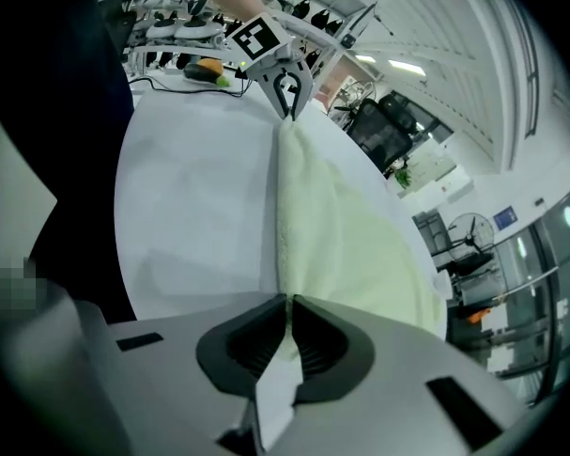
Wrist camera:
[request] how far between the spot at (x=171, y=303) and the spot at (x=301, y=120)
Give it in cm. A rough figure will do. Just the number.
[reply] 46
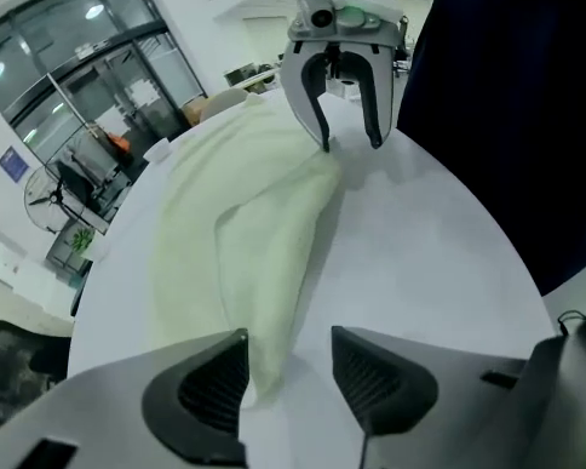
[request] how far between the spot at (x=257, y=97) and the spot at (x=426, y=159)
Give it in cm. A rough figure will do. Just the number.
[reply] 51
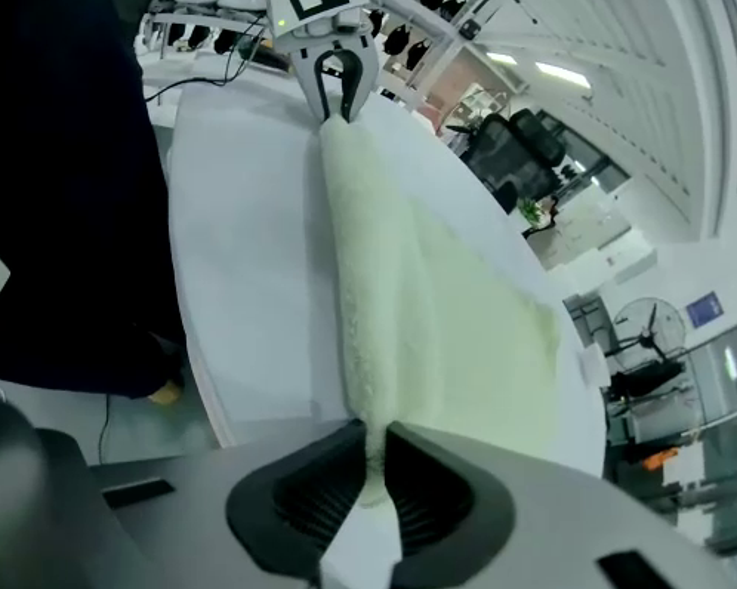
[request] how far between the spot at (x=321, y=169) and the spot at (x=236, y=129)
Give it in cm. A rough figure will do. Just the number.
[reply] 11
